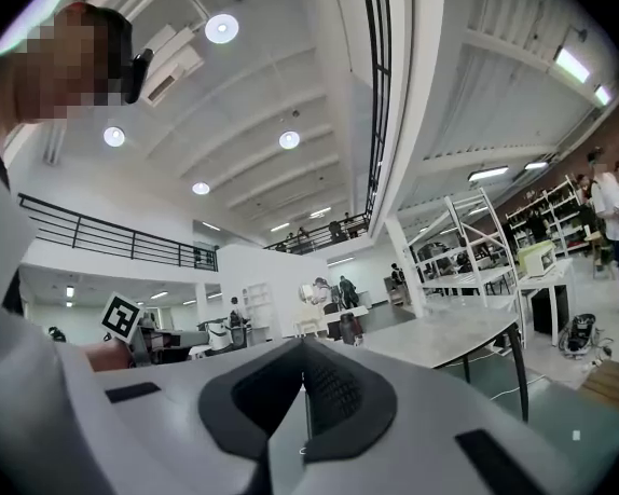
Measured from the camera, the cup at (x=347, y=327) is 0.93 m away.
From the look of it, point (x=349, y=170) is 5.72 m from the camera.
The range from the camera to point (x=252, y=324) is 4.48 m.
